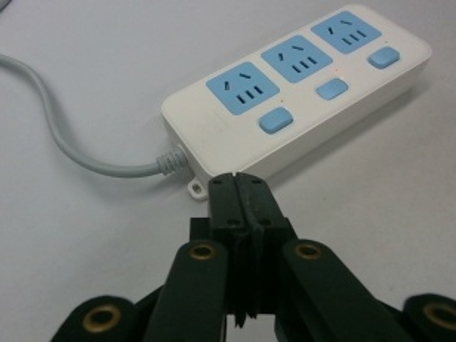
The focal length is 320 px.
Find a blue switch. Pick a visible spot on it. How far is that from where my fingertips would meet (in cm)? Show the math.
Where the fingertips would meet: at (237, 196), depth ≈ 11.2 cm
Blue switch: at (277, 119), depth ≈ 18.1 cm
Forward = object depth − fingertip depth = 18.1 − 11.2 = 6.9 cm
Right of the fingertips ≈ 2.9 cm
Down from the fingertips ≈ -3.9 cm
Straight-line distance = √(forward² + right² + down²) = √(6.9² + 2.9² + (-3.9)²) = 8.4 cm
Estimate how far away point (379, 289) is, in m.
0.162
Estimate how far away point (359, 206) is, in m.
0.185
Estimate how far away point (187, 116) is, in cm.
19.1
